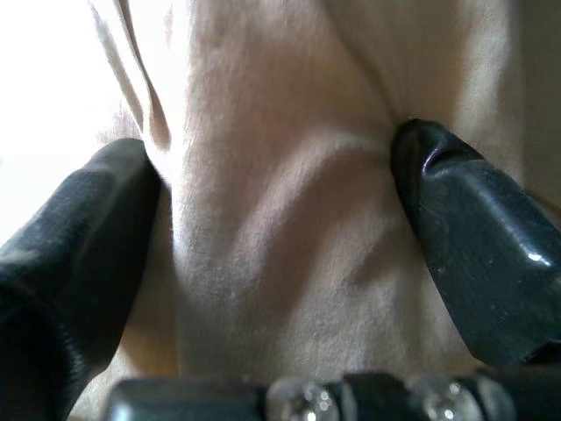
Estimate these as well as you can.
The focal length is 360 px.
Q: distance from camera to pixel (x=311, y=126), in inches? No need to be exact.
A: 3 inches.
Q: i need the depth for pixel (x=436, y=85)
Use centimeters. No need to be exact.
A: 9 centimeters.
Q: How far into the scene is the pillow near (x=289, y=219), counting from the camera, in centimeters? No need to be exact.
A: 7 centimeters.
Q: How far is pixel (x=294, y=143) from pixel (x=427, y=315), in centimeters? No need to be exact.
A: 5 centimeters.
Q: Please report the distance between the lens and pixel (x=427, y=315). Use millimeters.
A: 81 millimeters.
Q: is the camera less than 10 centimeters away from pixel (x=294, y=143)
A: Yes.
